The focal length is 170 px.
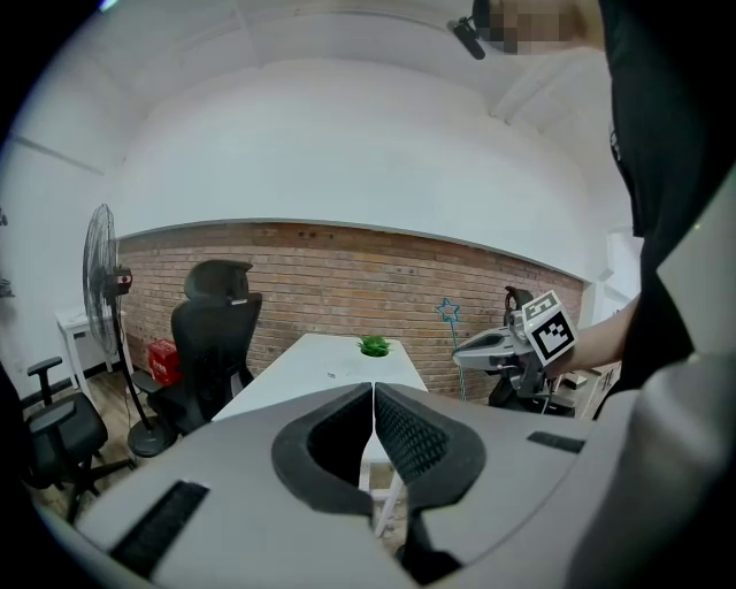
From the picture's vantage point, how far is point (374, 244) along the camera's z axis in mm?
1075

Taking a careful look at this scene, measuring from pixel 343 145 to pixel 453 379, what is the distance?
1.82 m

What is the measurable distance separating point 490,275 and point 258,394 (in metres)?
1.55

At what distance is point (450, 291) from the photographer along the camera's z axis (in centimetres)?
115.4

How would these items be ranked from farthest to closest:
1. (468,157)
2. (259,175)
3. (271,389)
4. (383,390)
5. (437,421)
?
(468,157), (259,175), (271,389), (383,390), (437,421)

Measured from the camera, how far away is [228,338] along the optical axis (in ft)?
2.14

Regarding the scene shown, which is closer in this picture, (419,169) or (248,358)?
(419,169)

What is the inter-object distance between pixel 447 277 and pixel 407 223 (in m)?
0.48

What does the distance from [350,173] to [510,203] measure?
1174 millimetres

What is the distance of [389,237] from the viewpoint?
1.08 meters

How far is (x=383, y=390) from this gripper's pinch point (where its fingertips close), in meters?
0.01

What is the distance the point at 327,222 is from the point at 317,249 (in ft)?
0.60

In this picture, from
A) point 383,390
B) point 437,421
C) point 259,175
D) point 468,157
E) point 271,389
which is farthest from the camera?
point 468,157

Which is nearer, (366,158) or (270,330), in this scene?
(366,158)

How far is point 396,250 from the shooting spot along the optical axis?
1092 millimetres

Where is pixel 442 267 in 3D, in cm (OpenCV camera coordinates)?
(49.4, -19.6, 113.4)

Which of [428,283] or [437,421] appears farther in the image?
[428,283]

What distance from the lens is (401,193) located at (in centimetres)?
92.7

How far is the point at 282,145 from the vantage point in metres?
0.82

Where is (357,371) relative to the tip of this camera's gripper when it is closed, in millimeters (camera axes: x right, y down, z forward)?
(-61, 252, 561)

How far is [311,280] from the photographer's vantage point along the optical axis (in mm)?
1051

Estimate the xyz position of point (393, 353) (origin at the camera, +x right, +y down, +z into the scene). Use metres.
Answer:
(0.124, 0.304, 0.879)

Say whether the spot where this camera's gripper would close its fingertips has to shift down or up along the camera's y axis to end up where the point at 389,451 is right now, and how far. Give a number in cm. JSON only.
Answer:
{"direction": "down", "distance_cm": 4.2}

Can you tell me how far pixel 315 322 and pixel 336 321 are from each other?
0.13 metres

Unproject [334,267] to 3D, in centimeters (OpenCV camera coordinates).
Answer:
(-22.5, -17.8, 106.1)

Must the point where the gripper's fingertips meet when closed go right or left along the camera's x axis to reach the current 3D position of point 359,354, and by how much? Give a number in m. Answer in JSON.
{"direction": "left", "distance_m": 0.062}

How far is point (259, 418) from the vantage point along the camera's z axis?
6.2 cm
